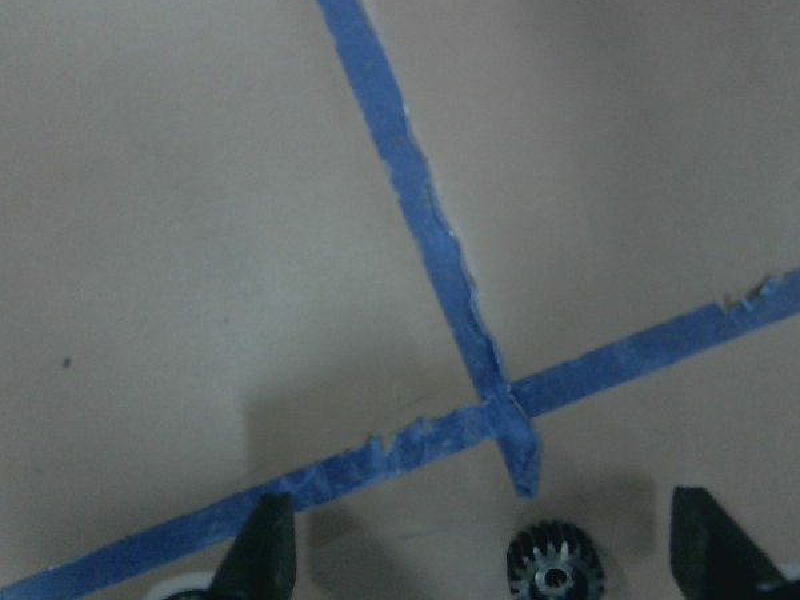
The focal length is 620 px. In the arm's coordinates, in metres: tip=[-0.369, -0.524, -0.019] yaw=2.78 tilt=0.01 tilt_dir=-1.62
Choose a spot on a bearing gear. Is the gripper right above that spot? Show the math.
Bearing gear: at (554, 567)
Spot straight below the gripper: (478, 504)
Offset right in the image ~ 0.017 m
Offset up in the image ~ -0.008 m
Image right, in the arm's axes = (cos(yaw), sin(yaw)) = (cos(2.78), sin(2.78)) = (-0.935, 0.354)
Image up, in the arm's axes = (-sin(yaw), cos(yaw)) = (-0.354, -0.935)
Move = offset right * image right + offset up * image up = 0.017 * (-0.935, 0.354) + (-0.008) * (-0.354, -0.935) = (-0.013, 0.013) m
Goal = tip + move = (-0.369, -0.524) + (-0.013, 0.013) = (-0.382, -0.511) m
Distance to move = sqrt((-0.013)**2 + 0.013**2) = 0.018 m
Lined up (within 0.02 m)? 0.018 < 0.02, so yes
